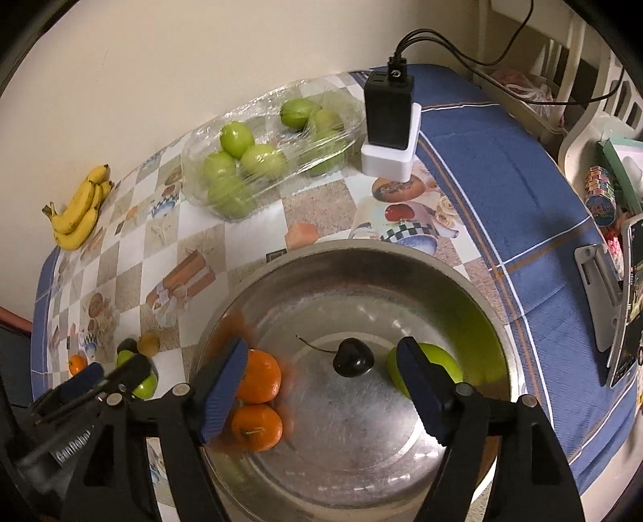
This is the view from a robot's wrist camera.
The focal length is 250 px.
distance camera to the surface at (414, 303) (mm) ... 174
the surface at (430, 357) distance from viewpoint (mm) ... 134
shallower of the surface at (246, 176) and the surface at (364, 275) ... surface at (364, 275)
sensor-to-surface at (251, 416) distance (mm) ... 147
camera-to-surface at (463, 303) distance (mm) ... 148
